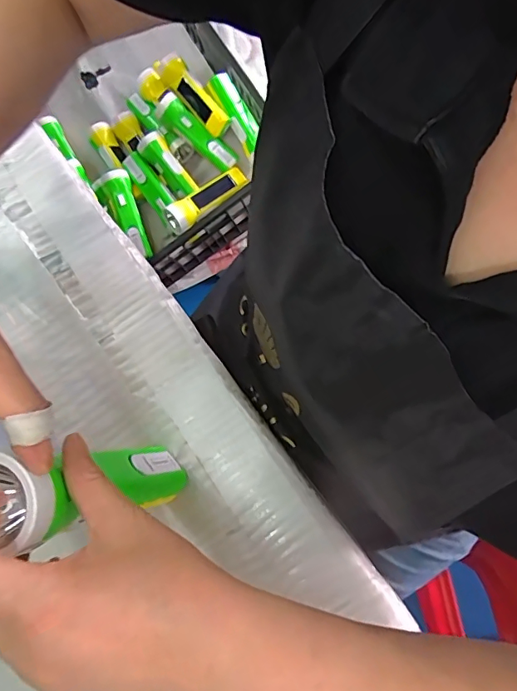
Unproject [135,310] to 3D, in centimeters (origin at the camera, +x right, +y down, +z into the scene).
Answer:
(-10.8, -3.0, 41.7)

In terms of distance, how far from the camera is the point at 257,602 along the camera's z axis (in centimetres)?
21.5

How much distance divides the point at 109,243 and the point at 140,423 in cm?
17.0

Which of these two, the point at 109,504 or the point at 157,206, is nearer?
the point at 109,504

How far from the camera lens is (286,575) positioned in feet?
1.16

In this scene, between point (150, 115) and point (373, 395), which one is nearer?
point (373, 395)

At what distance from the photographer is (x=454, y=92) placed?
6.22 inches

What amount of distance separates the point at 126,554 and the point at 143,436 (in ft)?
0.60

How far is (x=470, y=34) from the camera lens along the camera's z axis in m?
0.15

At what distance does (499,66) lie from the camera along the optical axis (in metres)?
0.15

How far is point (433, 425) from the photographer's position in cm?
21.2

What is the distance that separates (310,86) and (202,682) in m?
0.27

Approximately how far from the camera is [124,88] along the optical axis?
2.914ft

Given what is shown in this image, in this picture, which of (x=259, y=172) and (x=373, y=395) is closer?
(x=373, y=395)

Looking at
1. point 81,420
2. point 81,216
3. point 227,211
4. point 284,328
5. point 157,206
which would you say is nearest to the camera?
point 284,328

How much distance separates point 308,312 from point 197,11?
0.18 metres

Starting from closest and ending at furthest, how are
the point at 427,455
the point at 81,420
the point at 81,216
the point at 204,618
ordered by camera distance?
the point at 204,618, the point at 427,455, the point at 81,420, the point at 81,216

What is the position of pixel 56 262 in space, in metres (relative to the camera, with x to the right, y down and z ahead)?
(-0.183, -0.075, 0.436)

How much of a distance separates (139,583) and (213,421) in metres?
0.19

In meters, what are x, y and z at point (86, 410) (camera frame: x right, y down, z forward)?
(-0.144, 0.054, 0.401)

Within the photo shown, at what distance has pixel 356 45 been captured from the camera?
7.66 inches

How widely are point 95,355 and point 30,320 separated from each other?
0.07 m

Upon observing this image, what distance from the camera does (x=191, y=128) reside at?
2.833 ft
